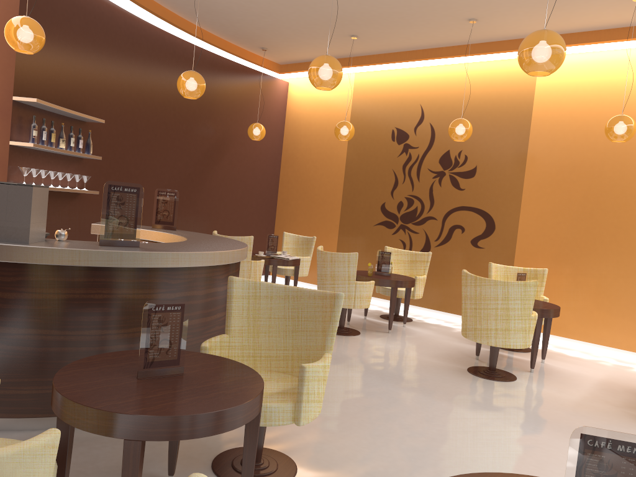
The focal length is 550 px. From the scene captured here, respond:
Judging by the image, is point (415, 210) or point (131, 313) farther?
point (415, 210)

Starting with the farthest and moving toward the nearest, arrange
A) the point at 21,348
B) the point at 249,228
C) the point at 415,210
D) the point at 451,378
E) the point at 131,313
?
the point at 249,228, the point at 415,210, the point at 451,378, the point at 131,313, the point at 21,348

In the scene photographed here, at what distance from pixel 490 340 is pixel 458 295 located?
3.10m

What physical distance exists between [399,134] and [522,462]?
628 centimetres

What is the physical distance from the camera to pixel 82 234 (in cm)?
691

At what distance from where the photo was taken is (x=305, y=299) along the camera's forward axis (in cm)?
332

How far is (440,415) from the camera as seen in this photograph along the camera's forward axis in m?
4.21

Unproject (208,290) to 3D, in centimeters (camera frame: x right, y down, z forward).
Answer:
(-78, 37, 393)

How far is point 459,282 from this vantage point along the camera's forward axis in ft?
27.1

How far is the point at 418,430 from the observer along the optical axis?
3856mm

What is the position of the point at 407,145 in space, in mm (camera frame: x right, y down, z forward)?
(1434, -1494, 8863)

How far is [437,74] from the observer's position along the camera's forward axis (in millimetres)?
8561

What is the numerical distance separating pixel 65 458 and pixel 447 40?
23.4ft

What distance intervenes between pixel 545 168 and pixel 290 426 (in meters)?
5.53

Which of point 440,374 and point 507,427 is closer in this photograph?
point 507,427

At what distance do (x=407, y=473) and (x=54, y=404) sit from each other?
2002 mm

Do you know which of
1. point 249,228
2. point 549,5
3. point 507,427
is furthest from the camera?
point 249,228

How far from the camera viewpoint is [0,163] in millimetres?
5538

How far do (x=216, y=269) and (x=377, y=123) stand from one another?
5.91 meters

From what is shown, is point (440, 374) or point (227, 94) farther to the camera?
point (227, 94)

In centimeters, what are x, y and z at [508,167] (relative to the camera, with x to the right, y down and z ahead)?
(272, -101, 785)

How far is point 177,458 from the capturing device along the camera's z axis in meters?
2.84

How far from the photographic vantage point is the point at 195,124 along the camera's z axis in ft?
28.6
